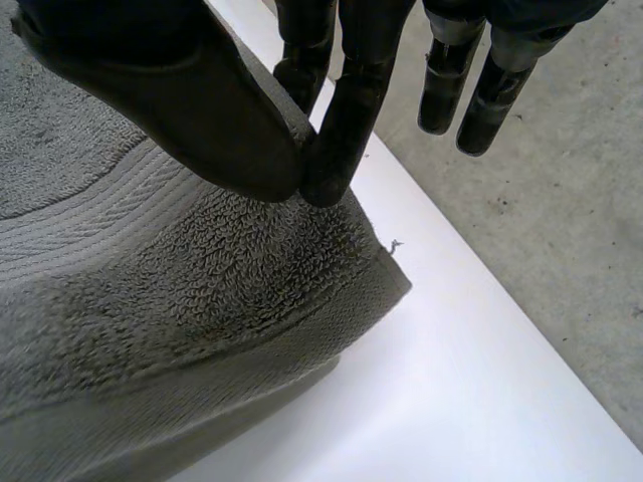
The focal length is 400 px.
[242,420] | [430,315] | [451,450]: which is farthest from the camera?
[430,315]

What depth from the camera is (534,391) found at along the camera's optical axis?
1.406 ft

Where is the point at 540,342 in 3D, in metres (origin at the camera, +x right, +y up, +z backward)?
(0.288, -0.137, -0.510)

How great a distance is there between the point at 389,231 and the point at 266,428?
0.953ft

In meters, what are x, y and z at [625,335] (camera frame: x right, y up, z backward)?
(0.371, -0.119, -0.473)

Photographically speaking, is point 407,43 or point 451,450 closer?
point 451,450

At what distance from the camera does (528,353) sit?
47.4 centimetres

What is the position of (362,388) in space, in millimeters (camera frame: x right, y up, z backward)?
(34, -117, -306)

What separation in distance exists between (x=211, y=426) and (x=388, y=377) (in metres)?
0.154

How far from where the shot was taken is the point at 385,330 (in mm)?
362

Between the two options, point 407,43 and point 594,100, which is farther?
point 407,43

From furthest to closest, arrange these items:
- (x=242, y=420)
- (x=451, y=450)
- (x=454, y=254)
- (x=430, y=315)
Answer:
1. (x=454, y=254)
2. (x=430, y=315)
3. (x=451, y=450)
4. (x=242, y=420)

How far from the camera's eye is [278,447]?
0.245 meters

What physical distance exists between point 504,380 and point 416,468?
0.177 meters

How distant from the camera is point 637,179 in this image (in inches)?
17.99

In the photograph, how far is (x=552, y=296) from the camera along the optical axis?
52.1cm

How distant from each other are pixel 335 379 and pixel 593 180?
416 mm

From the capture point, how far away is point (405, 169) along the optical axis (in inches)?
25.48

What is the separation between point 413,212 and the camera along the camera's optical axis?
55.4 cm

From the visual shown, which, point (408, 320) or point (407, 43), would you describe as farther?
point (407, 43)

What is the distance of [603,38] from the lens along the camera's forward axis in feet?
1.543

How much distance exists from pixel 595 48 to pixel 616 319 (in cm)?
33.1

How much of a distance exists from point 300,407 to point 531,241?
1.365ft
